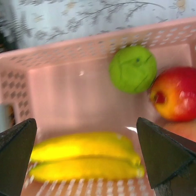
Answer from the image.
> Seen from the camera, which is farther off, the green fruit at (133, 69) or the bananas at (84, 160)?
The bananas.
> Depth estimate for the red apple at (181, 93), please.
~8.3 in.
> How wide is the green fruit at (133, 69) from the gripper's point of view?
~2.5 in.
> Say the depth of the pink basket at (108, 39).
~8.6 in.
